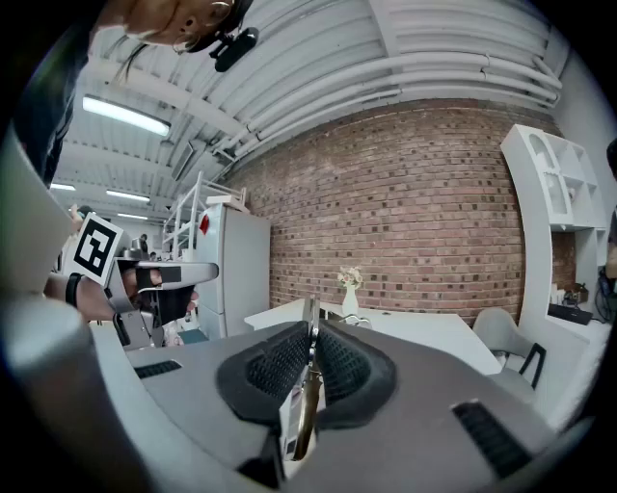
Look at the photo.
Q: Which is closer to where the photo was taken from, the spot at x=318, y=141 or the spot at x=413, y=223? Format: JSON
A: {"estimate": "spot at x=413, y=223"}
Q: the depth at the spot at x=372, y=146 in metres? A rough figure will do. Format: JSON
A: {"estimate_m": 1.1}
Q: Where along the depth axis is the spot at x=395, y=216, counting from the camera in metres? A rough figure will do. Format: JSON
A: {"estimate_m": 1.0}
Q: Is the distance from the camera to the spot at x=343, y=132 smaller than the distance from the camera to the spot at x=282, y=183? Format: JSON
A: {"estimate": true}
Q: Find the distance between the spot at x=260, y=284 and the camera. (Unit: metres) A rough figure will do. Format: JSON
A: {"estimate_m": 1.4}
